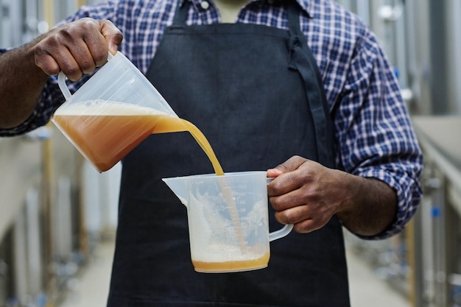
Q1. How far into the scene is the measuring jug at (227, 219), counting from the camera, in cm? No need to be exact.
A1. I'd estimate 151 cm.

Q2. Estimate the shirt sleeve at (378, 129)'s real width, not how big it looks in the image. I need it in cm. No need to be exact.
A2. About 15 cm across.

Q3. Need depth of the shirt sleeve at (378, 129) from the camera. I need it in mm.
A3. Around 1931 mm.

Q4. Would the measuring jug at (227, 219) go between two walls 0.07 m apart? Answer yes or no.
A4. No.

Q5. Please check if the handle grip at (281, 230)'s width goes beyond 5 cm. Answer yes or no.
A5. No.

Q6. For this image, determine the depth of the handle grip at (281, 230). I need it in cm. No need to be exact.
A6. The depth is 157 cm.

